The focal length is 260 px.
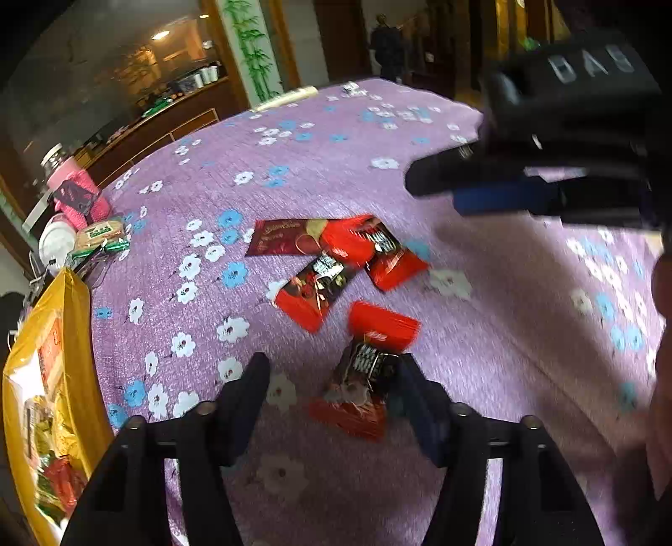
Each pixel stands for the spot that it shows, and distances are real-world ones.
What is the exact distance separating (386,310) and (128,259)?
27.2cm

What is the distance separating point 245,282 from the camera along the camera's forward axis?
17.2cm

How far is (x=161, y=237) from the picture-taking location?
0.224 m

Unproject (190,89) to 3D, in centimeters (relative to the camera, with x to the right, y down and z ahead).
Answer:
(-57.7, -81.5, 68.9)

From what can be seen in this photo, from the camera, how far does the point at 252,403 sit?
90mm

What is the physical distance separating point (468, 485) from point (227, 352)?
0.140 metres

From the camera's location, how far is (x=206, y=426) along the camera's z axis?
6.6 cm

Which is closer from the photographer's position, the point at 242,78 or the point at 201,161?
the point at 201,161

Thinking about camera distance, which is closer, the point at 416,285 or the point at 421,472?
the point at 421,472

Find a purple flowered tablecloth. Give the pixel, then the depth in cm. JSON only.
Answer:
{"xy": [336, 177], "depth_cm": 22.9}

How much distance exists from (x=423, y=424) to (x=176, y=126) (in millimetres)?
1171

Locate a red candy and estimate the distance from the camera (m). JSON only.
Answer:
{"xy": [360, 374], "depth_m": 0.112}

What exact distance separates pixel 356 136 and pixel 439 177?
0.237 m

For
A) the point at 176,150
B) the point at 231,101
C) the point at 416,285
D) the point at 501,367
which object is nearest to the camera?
the point at 501,367

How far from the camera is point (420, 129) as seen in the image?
0.270m

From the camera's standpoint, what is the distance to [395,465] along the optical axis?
9.7 cm

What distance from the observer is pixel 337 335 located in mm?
140

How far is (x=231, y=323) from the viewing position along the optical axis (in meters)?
0.154

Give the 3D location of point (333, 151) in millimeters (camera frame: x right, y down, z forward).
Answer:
(1, -154, 259)
